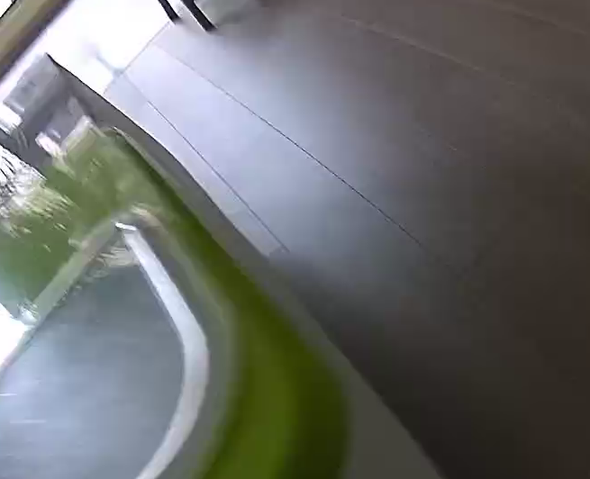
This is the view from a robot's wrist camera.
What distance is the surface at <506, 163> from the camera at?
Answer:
It's about 879 mm away.
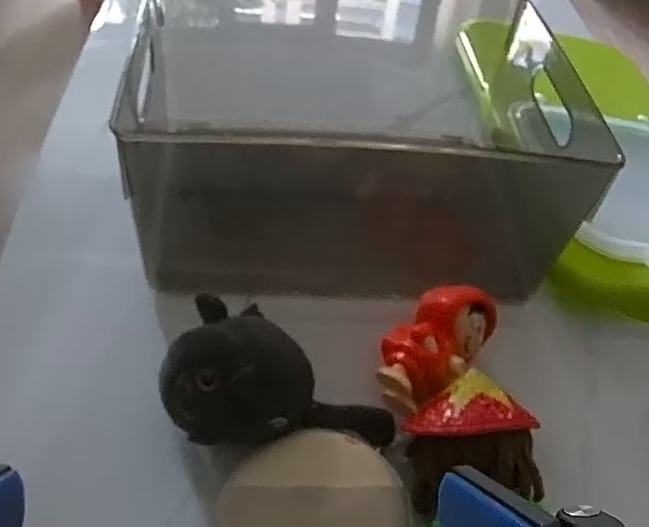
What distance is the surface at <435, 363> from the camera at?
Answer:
It's about 379 mm away.
